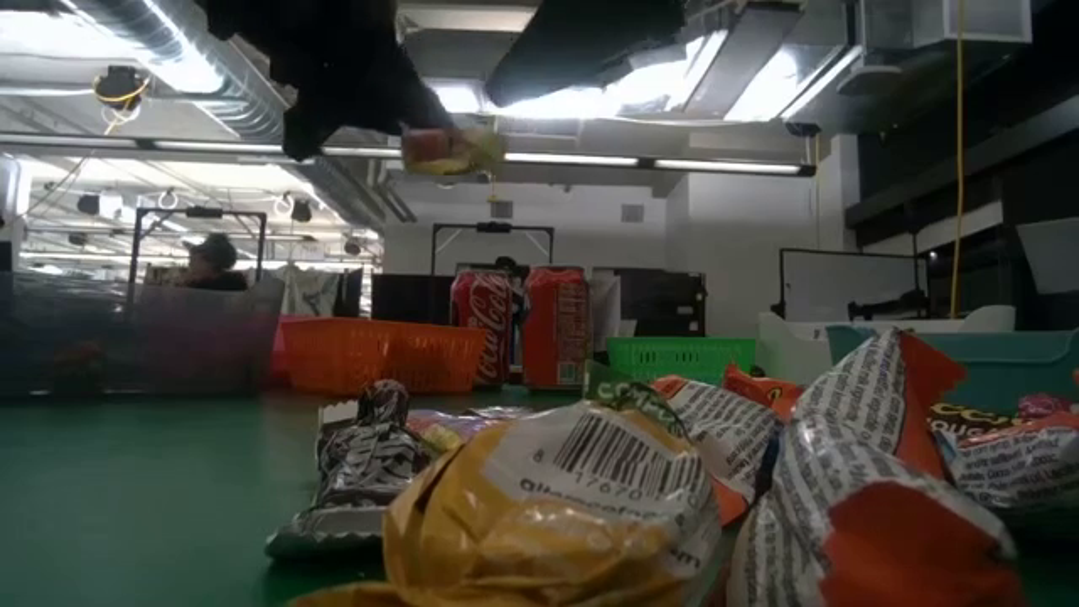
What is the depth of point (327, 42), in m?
0.328
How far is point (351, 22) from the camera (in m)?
0.303
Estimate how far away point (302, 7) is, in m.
0.304
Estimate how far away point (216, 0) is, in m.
0.306
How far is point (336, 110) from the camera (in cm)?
33.6
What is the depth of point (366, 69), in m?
0.314
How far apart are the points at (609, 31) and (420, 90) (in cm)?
14.2
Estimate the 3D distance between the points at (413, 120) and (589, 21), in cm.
13.5
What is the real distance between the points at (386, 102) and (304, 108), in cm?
8.6
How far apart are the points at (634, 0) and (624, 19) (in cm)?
1.2
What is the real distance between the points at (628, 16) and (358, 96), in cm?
18.4
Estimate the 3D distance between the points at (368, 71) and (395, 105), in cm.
2.3
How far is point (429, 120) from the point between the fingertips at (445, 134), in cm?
1.6
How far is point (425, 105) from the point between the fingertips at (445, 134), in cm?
2.1
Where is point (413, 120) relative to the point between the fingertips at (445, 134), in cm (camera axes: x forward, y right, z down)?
-1.4, -1.7, -0.4
